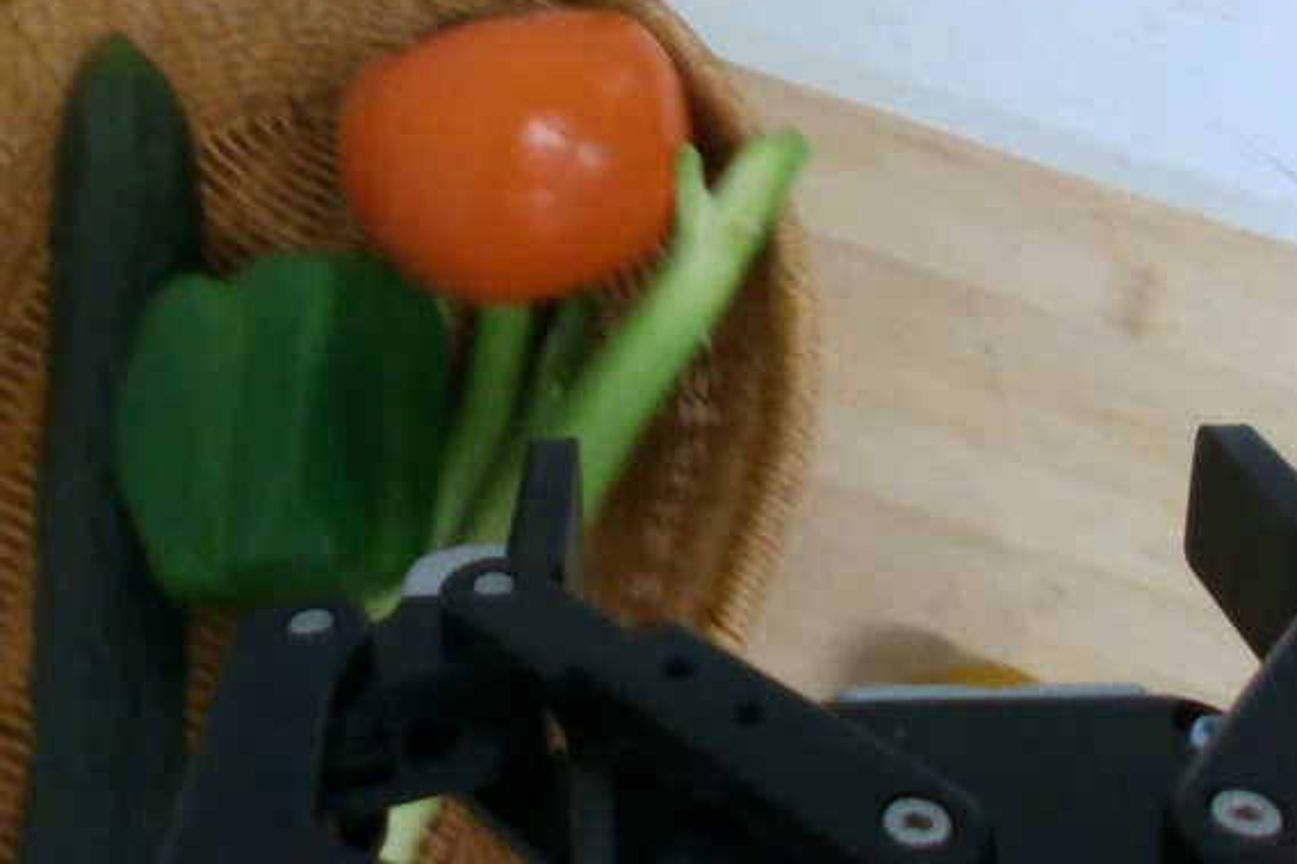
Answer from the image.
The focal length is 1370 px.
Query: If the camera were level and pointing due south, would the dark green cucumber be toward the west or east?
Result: east
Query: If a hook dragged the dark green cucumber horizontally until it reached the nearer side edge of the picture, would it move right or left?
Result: left
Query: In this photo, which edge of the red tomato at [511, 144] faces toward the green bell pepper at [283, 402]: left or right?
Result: left
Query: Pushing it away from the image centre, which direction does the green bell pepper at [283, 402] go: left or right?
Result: left
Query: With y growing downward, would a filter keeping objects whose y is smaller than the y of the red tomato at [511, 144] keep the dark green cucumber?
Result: no
